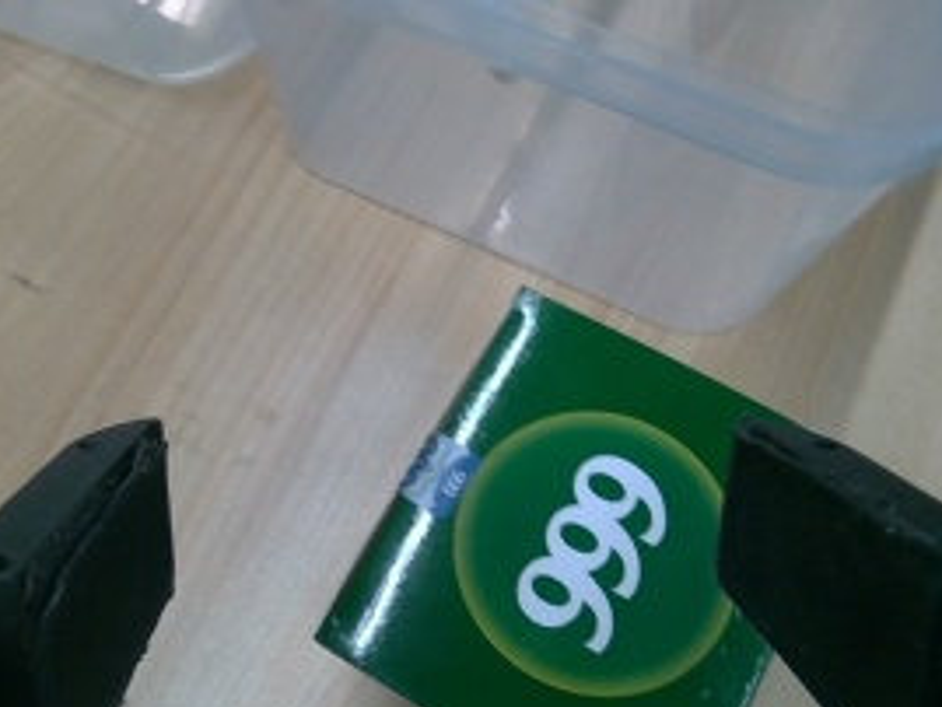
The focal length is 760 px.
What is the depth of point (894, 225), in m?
0.241
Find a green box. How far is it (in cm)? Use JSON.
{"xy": [534, 610], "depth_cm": 14.4}
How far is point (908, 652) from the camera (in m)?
0.069
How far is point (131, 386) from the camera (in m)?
0.248
